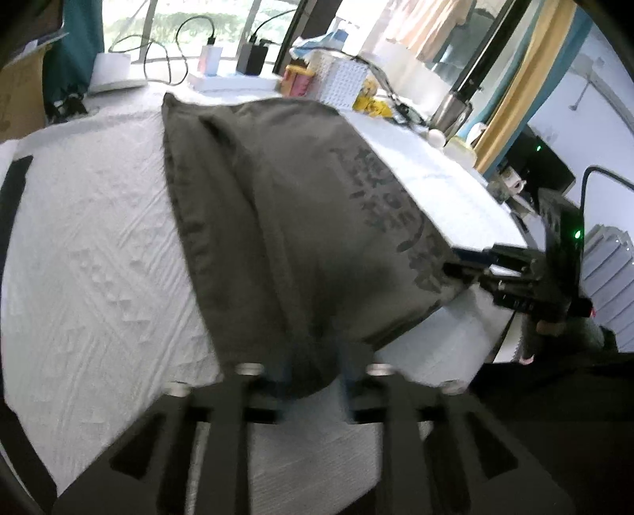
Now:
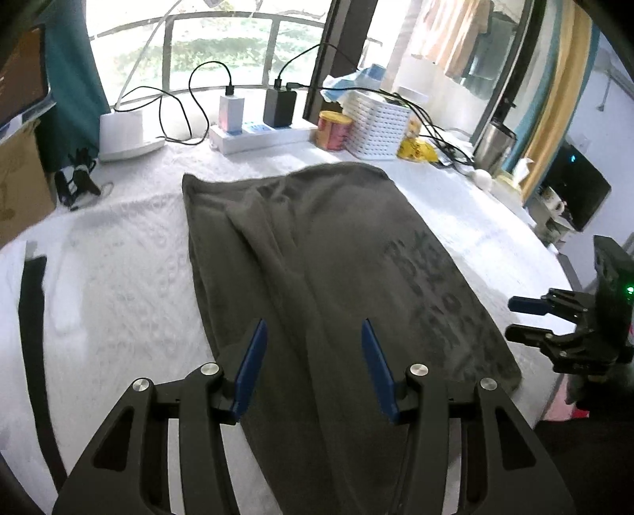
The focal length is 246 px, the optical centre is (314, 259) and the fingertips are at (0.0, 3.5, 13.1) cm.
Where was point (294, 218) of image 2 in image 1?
[255, 123]
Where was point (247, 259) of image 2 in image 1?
[211, 143]
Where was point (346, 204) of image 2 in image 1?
[301, 123]
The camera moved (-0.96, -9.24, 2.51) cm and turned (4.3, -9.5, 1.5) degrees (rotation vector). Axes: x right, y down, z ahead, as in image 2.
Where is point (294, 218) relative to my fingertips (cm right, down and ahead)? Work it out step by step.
Same point in image 1: (255, 123)
Lens distortion: too large to triangulate
Estimated depth ~ 24.3 cm
Right of the camera ~ -1.9 cm
Down from the camera ~ -4.2 cm
From the fingertips = (right, down, depth) - fingertips = (-1.9, -4.2, 24.3) - (0.0, 3.5, 13.1) = (-1.9, -7.7, 11.2) cm
Is that point where the fingertips would close? no
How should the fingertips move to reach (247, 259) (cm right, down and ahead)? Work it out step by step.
Same point in image 1: (211, 143)
Lens distortion: too large to triangulate
Estimated depth ~ 20.0 cm
Right of the camera ~ -5.6 cm
Down from the camera ~ -0.1 cm
From the fingertips = (right, down, depth) - fingertips = (-5.6, -0.1, 20.0) - (0.0, 3.5, 13.1) = (-5.6, -3.6, 6.9) cm
Is that point where the fingertips would close? no
